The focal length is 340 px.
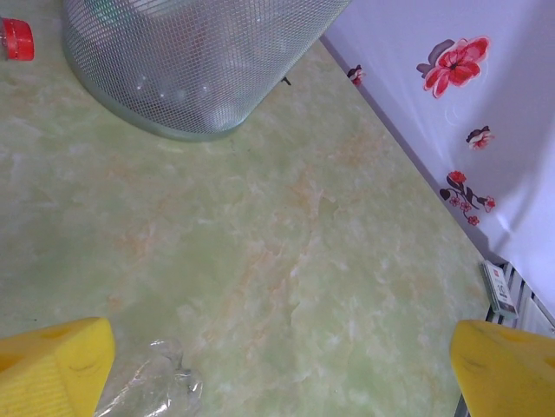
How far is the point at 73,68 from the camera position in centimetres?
31.9

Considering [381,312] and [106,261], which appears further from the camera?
[381,312]

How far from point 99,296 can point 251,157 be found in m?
0.223

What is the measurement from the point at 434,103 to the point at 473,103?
0.067 m

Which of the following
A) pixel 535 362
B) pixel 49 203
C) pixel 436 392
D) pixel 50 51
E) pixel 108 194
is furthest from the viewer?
pixel 436 392

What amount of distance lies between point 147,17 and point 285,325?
28.0cm

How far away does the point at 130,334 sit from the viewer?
249mm

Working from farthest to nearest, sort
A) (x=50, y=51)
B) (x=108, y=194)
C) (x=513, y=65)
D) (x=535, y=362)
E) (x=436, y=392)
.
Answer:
1. (x=513, y=65)
2. (x=436, y=392)
3. (x=50, y=51)
4. (x=108, y=194)
5. (x=535, y=362)

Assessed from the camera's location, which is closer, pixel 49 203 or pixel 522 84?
pixel 49 203

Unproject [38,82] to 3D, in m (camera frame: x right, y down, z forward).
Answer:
(-0.213, -0.111, 0.300)

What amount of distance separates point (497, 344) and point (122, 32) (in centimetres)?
29.5

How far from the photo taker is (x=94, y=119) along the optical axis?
31.4cm

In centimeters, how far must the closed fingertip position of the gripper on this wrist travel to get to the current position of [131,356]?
19.7

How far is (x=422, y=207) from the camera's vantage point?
579mm

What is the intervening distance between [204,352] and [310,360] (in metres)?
0.106

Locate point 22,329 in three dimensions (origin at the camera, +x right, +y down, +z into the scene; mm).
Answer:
(-164, 78, 216)

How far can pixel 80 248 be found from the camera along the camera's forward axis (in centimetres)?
25.7

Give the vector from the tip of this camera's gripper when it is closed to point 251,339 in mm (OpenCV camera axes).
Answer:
(-24, 85, 204)

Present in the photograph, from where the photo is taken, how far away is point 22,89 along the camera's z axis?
289 millimetres

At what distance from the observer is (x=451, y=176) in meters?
0.674

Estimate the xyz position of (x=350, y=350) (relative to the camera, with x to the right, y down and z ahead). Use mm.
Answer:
(76, 148, 353)

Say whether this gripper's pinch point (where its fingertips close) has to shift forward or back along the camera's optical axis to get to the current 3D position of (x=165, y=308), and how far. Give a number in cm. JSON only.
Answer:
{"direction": "forward", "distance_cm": 17.6}

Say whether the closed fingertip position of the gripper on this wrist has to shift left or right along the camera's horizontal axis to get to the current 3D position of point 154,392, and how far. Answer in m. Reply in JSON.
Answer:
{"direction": "left", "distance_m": 0.088}

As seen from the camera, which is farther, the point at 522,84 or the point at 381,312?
the point at 522,84

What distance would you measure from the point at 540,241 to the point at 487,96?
0.283 m

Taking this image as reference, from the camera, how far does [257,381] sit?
285 mm

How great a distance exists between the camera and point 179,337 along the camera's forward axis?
0.876ft
